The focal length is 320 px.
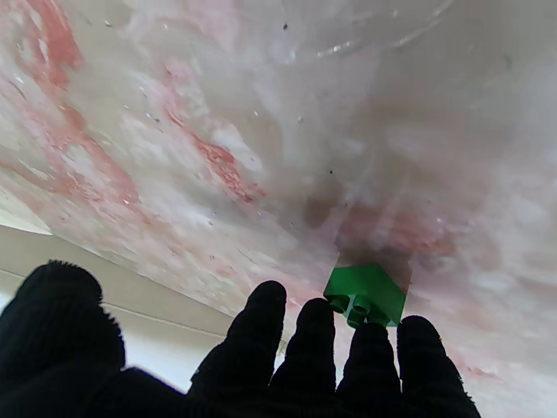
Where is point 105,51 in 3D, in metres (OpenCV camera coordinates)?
(-0.083, -0.075, 0.153)

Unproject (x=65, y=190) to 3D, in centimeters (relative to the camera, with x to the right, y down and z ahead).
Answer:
(-19.9, -1.7, 29.9)

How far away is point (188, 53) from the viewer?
0.433 feet

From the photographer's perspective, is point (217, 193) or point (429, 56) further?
point (217, 193)

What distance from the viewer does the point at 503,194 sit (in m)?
0.119

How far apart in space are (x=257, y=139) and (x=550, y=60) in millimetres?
106

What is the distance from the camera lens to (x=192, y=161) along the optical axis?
0.184m

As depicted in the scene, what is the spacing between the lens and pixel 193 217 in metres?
0.230

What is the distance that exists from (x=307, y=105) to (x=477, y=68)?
0.189 feet

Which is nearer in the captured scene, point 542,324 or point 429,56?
point 429,56

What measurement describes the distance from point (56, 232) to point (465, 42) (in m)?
0.477

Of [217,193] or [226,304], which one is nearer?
[217,193]

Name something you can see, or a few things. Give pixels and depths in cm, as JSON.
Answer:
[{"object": "small green block", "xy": [365, 295], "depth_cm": 14.1}]

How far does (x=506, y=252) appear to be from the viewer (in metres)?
0.136

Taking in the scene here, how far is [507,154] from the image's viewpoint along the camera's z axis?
4.27 inches

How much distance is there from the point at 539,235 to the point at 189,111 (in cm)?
16.3

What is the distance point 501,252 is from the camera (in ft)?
0.449

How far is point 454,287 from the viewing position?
16.5 cm
